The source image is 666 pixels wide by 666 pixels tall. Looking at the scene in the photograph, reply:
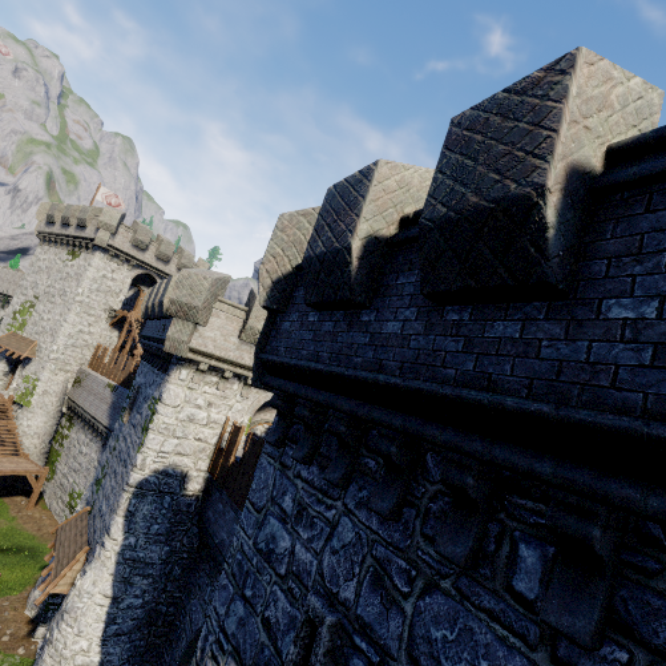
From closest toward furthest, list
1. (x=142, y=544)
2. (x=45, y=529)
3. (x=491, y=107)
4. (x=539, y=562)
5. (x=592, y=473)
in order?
(x=592, y=473), (x=539, y=562), (x=491, y=107), (x=142, y=544), (x=45, y=529)

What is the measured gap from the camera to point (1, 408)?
36.2 metres

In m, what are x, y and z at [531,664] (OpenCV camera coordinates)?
(1.35, 2.24, 2.78)

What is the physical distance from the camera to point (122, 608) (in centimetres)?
1548

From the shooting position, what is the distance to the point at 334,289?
214 inches

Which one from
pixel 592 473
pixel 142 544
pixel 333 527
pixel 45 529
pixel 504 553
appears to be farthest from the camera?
pixel 45 529

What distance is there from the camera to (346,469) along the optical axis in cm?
508

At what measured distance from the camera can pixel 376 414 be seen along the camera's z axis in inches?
175

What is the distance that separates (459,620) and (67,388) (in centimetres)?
4083

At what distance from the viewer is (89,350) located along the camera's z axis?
125 ft

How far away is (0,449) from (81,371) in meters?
7.76

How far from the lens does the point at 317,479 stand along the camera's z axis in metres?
5.75

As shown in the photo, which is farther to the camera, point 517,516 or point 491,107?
point 491,107

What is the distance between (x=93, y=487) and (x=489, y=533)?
80.2 ft

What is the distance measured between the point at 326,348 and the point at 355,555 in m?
2.50

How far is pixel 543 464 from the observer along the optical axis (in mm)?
2751

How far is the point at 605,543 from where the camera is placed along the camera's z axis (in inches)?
97.1

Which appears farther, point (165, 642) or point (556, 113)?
point (165, 642)

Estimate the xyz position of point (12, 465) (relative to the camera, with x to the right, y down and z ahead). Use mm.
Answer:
(-21827, 9135, 30953)

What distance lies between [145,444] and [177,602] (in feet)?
20.6

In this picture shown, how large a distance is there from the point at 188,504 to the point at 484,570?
15.9 metres

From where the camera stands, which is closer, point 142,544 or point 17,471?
point 142,544

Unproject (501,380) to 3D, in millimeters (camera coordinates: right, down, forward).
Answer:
(1305, 369, 3178)
